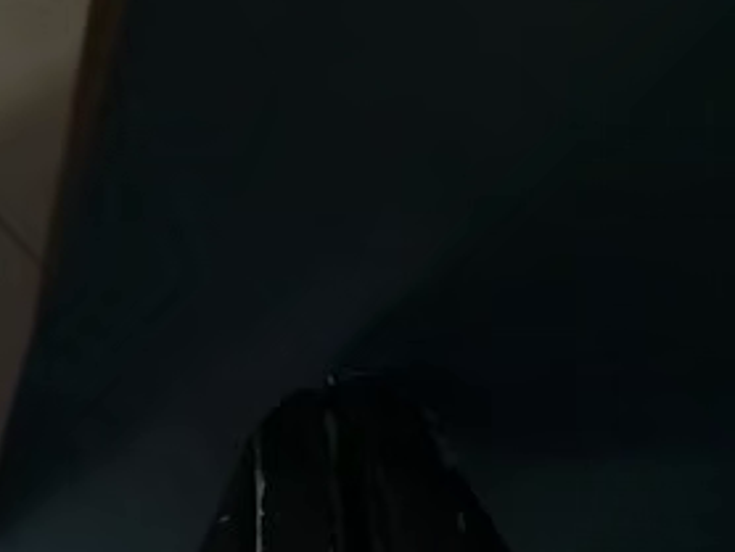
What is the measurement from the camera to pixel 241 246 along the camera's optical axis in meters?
0.110

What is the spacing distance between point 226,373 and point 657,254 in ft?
0.173

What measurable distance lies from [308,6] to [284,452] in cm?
3.8

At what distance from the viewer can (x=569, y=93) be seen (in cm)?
8.3

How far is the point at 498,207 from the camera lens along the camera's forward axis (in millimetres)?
93

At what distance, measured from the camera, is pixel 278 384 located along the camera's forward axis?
11.9 centimetres

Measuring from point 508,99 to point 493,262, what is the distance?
1.7cm

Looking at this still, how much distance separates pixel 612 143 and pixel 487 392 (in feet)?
0.080

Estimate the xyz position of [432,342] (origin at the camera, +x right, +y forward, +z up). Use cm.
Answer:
(0.6, 9.9, -0.6)

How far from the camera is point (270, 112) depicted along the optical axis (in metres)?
0.098

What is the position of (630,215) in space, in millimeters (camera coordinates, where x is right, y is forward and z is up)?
(21, 90, 5)

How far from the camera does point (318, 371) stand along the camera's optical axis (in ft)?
0.372

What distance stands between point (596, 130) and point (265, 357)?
0.155 feet

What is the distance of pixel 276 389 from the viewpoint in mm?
120

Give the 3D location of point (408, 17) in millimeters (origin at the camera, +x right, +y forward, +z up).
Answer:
(3, 87, 21)

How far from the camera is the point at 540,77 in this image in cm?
8.4

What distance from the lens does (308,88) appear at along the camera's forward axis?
94 mm

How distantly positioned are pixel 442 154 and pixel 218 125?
0.077 ft
